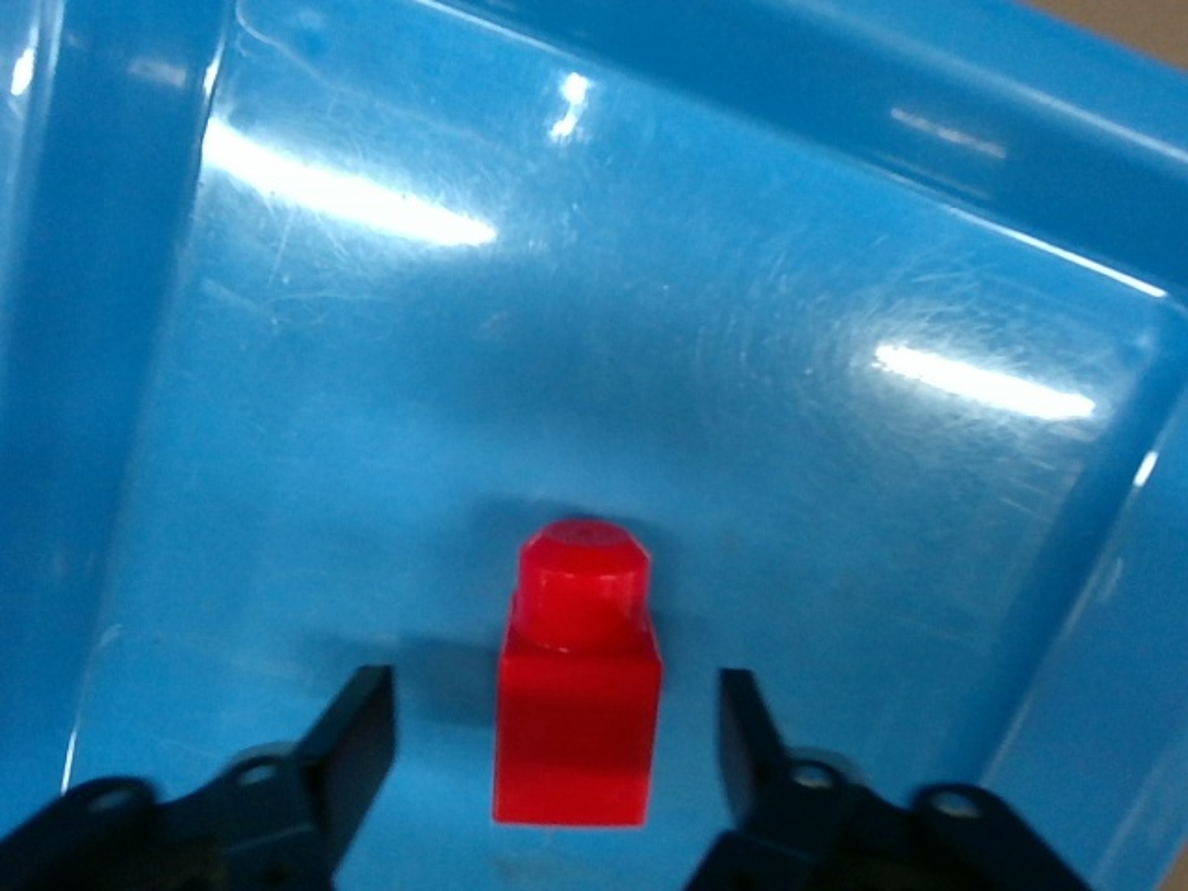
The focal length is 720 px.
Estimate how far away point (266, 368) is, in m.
0.149
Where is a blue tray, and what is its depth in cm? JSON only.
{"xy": [799, 288], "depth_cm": 15.2}
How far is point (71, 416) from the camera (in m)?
0.136
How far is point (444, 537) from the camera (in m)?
0.160
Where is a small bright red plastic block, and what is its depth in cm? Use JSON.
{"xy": [580, 663], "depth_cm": 13.6}
